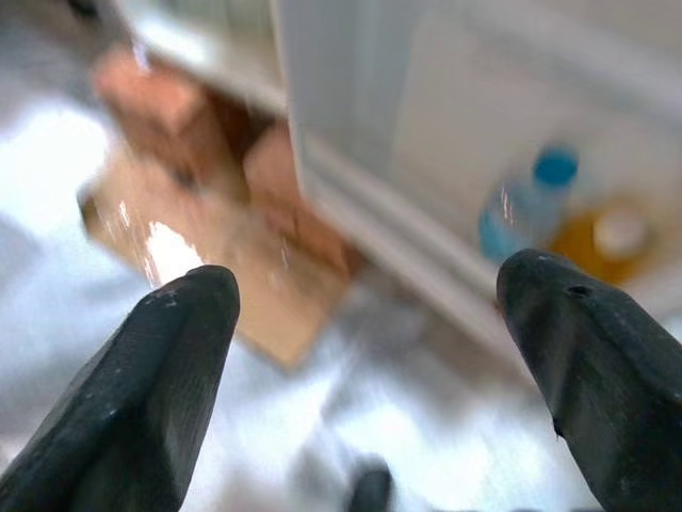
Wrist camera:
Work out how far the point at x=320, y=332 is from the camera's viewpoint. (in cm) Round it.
around 78 cm
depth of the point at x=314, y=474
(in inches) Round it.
around 27 in
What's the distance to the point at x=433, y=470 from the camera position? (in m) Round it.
around 0.68 m
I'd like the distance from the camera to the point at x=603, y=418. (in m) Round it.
around 0.07 m
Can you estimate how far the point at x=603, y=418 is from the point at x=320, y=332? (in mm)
around 725 mm
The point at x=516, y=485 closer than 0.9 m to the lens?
yes
